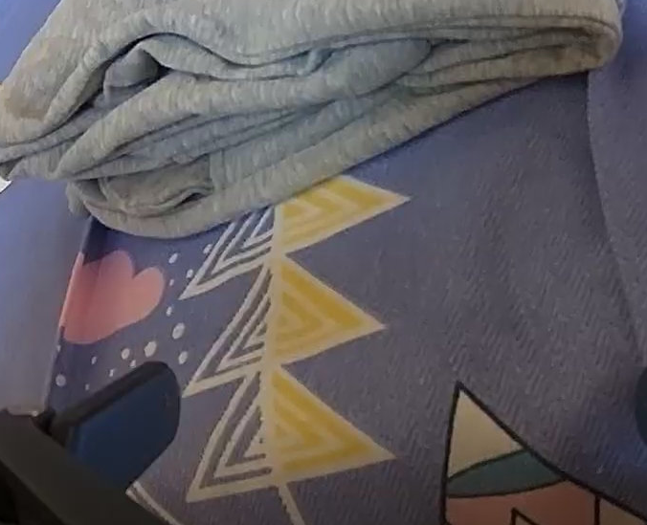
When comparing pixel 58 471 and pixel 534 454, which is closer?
pixel 58 471

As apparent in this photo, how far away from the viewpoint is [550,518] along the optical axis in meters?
0.15

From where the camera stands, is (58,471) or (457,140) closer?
(58,471)

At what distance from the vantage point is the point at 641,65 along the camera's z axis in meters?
0.18

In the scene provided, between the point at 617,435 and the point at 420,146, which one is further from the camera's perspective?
the point at 420,146

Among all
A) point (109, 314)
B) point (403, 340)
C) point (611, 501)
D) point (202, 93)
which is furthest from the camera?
point (109, 314)

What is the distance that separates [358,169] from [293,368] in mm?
71

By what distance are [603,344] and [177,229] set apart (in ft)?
0.56

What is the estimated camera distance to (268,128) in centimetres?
24.7

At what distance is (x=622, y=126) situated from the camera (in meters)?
0.17

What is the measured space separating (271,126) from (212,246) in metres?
0.05

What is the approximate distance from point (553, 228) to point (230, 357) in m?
0.10

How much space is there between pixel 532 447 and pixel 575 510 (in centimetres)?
1.8

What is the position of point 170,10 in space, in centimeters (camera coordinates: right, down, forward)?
(-5.4, -8.5, 23.3)

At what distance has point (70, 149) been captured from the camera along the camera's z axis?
0.861 feet

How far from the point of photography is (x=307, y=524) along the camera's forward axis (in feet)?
0.59

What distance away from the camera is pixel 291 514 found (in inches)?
7.24

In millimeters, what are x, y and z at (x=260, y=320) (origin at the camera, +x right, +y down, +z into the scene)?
(-19, 18, 222)

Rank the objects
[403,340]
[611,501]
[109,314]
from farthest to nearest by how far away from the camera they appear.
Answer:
[109,314] > [403,340] > [611,501]

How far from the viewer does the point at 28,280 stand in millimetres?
344

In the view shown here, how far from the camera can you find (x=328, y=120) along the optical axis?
9.15 inches

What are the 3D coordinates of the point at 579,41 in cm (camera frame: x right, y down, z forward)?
(6.9, -6.0, 18.2)

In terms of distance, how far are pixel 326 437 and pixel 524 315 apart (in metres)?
0.06
